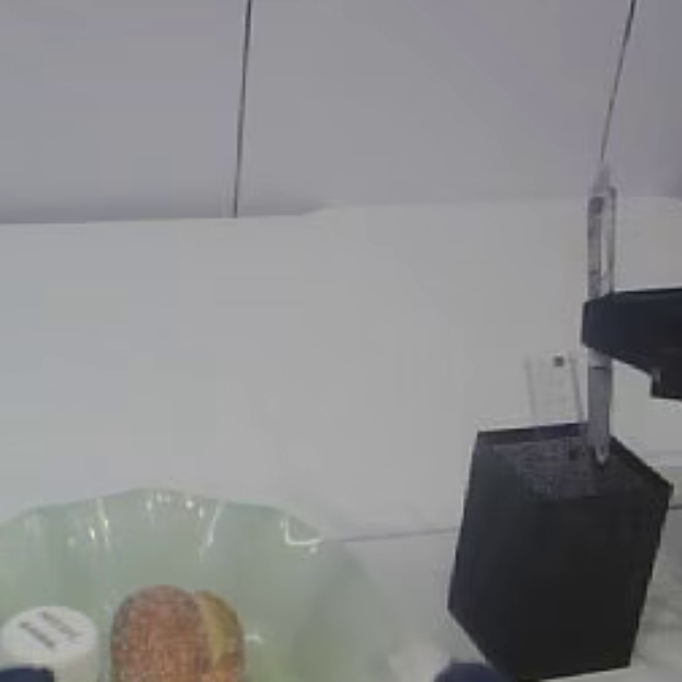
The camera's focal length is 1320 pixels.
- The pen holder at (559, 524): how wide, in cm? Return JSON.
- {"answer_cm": 10}
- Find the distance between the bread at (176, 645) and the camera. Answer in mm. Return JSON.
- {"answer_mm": 584}
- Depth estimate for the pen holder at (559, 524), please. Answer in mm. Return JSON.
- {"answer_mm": 631}
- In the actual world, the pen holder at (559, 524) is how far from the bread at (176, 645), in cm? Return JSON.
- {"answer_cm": 19}
